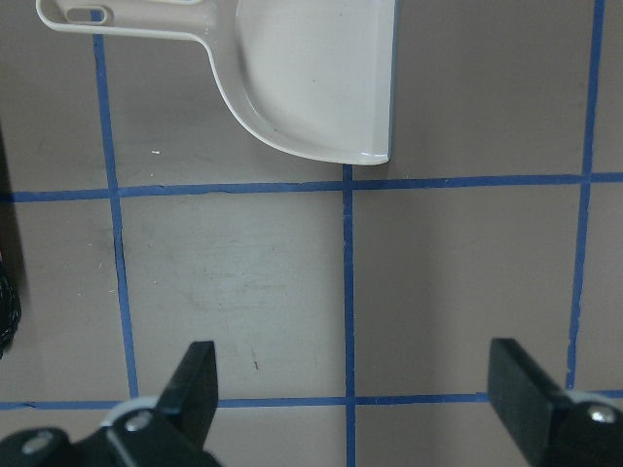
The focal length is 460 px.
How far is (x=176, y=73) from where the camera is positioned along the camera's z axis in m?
0.44

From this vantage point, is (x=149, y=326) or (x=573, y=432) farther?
(x=149, y=326)

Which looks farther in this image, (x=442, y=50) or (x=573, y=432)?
(x=442, y=50)

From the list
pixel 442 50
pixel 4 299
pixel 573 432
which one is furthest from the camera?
pixel 4 299

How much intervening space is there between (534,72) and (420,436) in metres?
0.40

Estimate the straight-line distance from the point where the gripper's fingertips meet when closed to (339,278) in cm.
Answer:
31.8

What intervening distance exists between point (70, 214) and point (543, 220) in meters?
0.48

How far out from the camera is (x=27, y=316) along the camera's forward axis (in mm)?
487

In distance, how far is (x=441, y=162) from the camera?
45.4 cm

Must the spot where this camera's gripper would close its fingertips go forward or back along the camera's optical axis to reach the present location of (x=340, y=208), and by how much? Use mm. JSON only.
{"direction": "forward", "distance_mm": 304}

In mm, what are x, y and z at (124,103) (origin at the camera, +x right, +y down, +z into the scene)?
(-192, -127, 448)

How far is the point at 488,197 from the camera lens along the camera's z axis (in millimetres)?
460

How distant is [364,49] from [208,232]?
237mm

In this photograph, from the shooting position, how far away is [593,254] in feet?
1.54

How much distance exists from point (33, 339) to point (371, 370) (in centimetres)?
36.8

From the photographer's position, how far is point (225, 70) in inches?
15.94

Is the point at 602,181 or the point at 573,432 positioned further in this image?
the point at 602,181

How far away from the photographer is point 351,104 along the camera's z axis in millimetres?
440

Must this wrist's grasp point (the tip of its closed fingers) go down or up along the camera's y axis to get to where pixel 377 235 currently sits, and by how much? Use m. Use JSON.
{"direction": "up", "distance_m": 0.035}

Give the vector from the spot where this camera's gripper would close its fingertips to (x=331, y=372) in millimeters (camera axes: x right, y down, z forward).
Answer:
(2, 114, 336)

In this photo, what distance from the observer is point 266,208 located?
0.47 m

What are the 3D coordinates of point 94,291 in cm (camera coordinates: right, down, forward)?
(-23.8, 6.3, 48.2)

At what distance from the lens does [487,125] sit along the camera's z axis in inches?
17.61

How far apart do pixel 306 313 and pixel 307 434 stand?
0.14 meters

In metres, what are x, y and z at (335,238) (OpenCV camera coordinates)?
(0.017, 0.007, 0.469)

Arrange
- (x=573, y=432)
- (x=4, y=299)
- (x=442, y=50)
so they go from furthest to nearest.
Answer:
(x=4, y=299), (x=442, y=50), (x=573, y=432)

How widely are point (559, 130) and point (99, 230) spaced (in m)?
0.47
